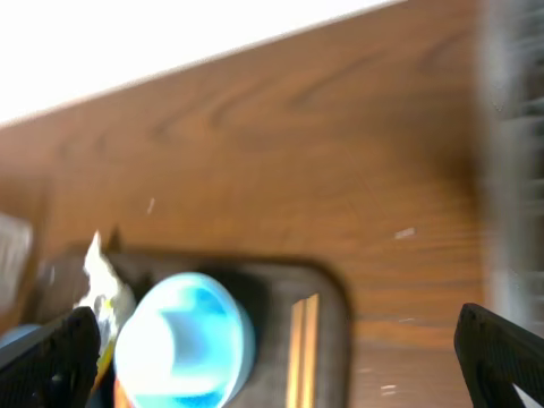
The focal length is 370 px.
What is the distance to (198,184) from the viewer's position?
419 mm

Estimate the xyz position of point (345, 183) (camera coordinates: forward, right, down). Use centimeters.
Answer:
(34.3, 6.8, -2.0)

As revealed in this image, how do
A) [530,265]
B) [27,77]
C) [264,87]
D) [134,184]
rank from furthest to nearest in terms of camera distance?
1. [27,77]
2. [134,184]
3. [264,87]
4. [530,265]

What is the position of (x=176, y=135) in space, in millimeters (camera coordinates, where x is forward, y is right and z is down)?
(463, -121, -87)

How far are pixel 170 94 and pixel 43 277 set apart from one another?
0.292 m

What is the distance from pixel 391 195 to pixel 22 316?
0.479 m

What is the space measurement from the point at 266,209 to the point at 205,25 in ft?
0.784

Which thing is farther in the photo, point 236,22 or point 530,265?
point 236,22

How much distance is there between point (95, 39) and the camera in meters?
0.469

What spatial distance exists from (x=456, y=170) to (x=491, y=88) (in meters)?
0.080

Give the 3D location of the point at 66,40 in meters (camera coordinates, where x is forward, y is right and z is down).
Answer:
(0.475, -0.270, -0.215)

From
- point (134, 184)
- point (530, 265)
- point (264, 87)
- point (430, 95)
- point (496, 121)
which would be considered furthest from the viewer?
point (134, 184)

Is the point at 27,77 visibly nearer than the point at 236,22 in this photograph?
No

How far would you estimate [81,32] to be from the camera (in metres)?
0.460

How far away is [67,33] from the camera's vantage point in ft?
1.523

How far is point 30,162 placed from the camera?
1.943 ft

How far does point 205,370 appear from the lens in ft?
0.918

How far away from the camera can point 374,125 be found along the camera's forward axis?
1.147ft

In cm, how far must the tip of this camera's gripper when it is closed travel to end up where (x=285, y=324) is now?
23.6

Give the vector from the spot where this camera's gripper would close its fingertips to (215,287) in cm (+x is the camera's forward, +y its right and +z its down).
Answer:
(21.3, -4.6, 3.5)

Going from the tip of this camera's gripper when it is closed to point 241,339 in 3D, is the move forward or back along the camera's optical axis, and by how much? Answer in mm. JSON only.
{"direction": "forward", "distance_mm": 191}

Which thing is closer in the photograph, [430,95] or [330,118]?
[430,95]

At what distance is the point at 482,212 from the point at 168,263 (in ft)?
0.993

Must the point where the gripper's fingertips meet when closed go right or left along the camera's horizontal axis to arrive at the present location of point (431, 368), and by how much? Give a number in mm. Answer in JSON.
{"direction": "right", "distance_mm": 116}

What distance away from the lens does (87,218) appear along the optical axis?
0.484 metres

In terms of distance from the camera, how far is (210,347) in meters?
0.287
